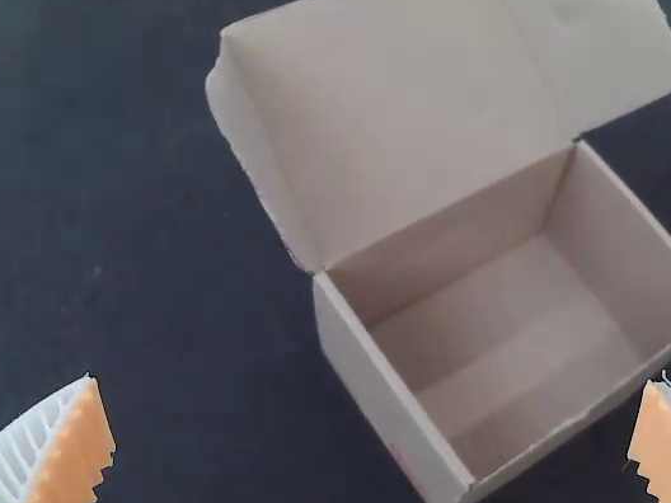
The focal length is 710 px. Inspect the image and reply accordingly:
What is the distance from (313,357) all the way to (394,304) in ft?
0.188

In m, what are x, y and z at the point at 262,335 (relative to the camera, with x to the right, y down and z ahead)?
(-0.044, 0.050, 0.418)

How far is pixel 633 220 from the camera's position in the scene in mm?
365

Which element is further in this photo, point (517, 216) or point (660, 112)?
point (660, 112)

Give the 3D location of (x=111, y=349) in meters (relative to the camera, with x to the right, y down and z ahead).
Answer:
(-0.140, 0.060, 0.412)

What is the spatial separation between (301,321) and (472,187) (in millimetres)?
134

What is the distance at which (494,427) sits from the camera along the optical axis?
0.382 meters

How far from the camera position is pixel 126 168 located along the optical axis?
492 mm

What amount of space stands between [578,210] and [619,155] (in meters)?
0.123

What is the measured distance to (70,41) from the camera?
58.2 cm

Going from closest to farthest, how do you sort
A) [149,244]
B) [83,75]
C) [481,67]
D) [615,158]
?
[481,67], [149,244], [615,158], [83,75]

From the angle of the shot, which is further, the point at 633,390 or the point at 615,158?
the point at 615,158

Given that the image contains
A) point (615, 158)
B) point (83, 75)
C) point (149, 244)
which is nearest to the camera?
point (149, 244)

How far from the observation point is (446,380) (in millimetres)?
399

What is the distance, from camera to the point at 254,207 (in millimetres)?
470

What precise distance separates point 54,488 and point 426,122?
0.292m

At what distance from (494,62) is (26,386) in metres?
0.344

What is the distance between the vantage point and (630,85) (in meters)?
0.338

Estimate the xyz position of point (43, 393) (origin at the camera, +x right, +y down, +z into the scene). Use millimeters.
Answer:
(-185, 86, 395)

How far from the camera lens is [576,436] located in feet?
1.244

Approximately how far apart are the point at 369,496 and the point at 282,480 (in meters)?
0.048

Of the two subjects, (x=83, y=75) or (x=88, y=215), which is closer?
(x=88, y=215)

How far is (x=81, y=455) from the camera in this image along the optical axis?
0.113 m
